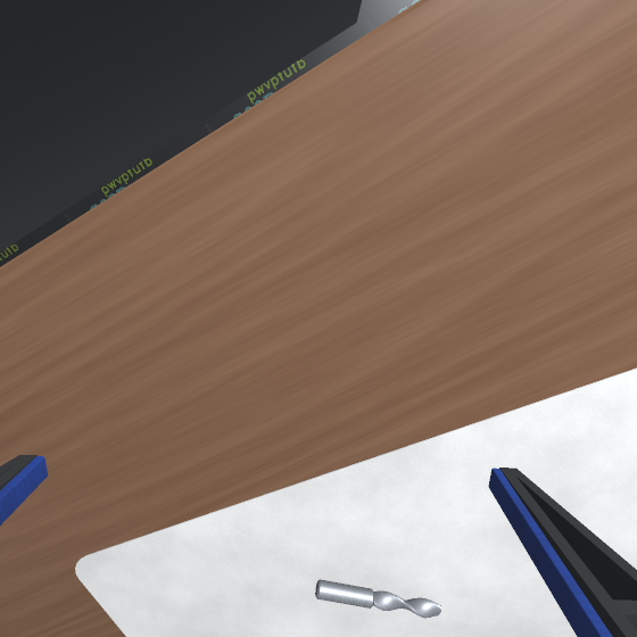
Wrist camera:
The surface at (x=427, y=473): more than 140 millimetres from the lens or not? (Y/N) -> Y
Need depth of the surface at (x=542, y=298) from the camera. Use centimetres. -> Roughly 19.0 centimetres
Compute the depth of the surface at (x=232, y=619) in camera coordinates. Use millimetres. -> Roughly 258 millimetres
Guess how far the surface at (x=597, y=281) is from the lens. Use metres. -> Roughly 0.187 metres
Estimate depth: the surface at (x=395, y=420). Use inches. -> Roughly 8.3 inches
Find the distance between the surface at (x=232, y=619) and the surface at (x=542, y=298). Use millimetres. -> Roughly 264 millimetres
